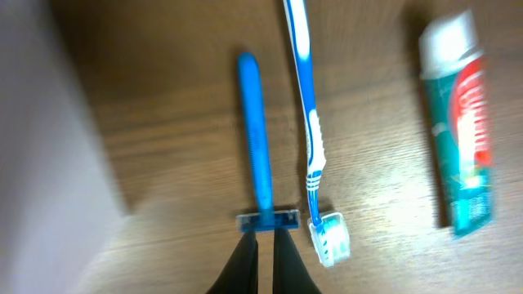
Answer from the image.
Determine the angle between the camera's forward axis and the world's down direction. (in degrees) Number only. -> 19
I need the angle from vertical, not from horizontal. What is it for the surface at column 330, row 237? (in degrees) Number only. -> 81
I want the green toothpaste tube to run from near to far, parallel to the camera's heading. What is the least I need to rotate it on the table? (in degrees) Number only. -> 22
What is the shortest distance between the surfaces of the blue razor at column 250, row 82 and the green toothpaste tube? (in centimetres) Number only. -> 8.6
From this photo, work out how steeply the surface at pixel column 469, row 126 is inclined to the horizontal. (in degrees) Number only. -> 5
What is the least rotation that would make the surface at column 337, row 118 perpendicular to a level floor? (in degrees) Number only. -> 90
